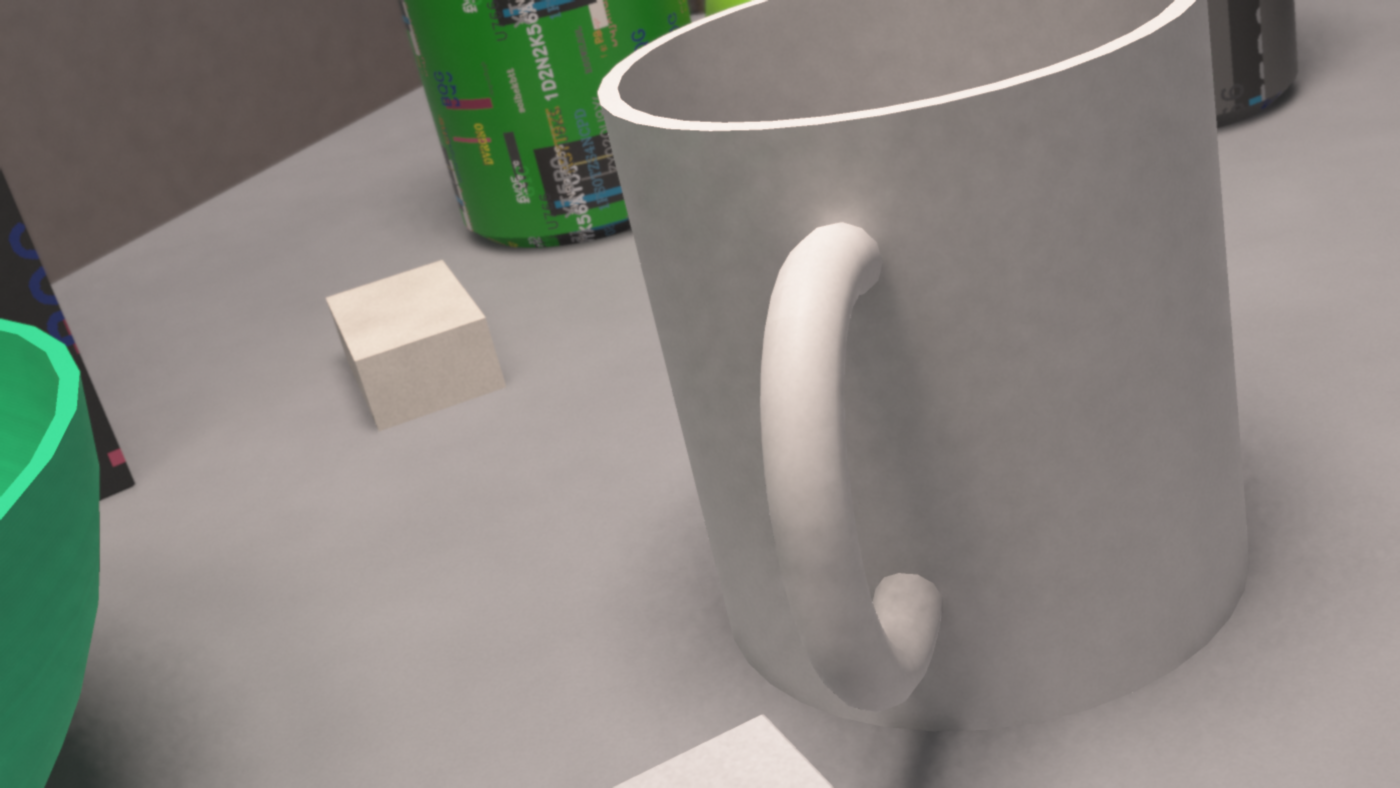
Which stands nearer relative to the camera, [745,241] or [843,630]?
[843,630]

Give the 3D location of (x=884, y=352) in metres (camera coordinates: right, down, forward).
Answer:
(0.024, -0.005, 0.205)

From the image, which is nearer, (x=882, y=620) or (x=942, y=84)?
(x=882, y=620)

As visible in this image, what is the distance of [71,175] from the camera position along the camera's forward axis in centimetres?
339.1

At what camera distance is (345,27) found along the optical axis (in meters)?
3.899

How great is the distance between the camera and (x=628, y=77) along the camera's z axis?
24.1cm

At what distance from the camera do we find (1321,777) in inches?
8.14

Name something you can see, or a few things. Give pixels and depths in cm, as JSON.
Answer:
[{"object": "mug", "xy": [964, 347], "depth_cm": 20.3}]

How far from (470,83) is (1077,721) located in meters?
0.289

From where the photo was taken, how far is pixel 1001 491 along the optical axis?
0.696ft

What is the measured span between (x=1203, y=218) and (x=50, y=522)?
161 millimetres

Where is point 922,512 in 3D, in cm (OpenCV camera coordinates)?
(3.1, 1.6, 21.5)

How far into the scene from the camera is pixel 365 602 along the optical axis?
30.4 cm

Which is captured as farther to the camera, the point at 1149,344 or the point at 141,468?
the point at 141,468

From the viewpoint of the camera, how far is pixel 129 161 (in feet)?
11.456

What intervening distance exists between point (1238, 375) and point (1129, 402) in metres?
0.109

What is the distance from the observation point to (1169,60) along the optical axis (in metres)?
0.201

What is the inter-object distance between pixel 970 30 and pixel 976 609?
10.5cm
